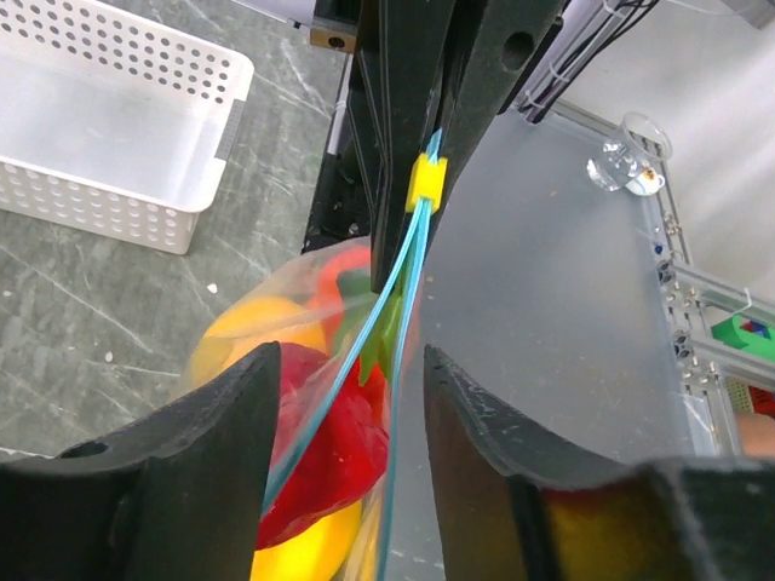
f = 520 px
Distance from the fingertips to the lumpy red pepper located at (343, 460): 2 inches.
